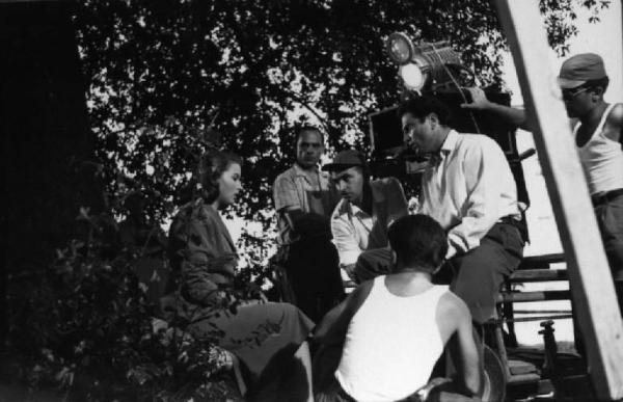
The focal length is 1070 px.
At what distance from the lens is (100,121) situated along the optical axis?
1097 cm

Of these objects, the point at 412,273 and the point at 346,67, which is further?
the point at 346,67

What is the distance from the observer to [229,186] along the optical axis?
16.1ft

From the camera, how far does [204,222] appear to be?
458 cm

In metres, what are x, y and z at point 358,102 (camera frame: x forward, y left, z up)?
(11.20, -0.50, 1.03)

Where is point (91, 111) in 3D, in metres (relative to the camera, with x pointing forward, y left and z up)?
(10.93, 2.25, 0.91)

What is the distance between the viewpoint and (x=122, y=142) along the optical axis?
10461mm

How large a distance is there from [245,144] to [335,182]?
5074mm

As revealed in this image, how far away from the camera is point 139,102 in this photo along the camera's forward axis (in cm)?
1098

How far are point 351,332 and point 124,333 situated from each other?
92cm

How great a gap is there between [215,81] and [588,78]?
6.63m

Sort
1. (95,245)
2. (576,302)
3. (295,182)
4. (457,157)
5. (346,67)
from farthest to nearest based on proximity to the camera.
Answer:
(346,67) → (295,182) → (457,157) → (95,245) → (576,302)

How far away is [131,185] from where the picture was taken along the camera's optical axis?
4.57m

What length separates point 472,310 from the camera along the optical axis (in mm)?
4430

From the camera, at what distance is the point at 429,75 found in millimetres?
5660

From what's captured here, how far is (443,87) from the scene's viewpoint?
5.60 m

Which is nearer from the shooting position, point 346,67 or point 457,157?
point 457,157

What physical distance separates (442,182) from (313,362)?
3.98 feet

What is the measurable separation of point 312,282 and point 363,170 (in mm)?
735

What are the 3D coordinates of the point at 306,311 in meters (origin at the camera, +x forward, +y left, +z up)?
(6.21, 0.03, -0.64)

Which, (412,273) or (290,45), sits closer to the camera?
(412,273)

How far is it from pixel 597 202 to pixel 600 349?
4.90 feet

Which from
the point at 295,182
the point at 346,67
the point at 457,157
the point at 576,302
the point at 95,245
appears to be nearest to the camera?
the point at 576,302
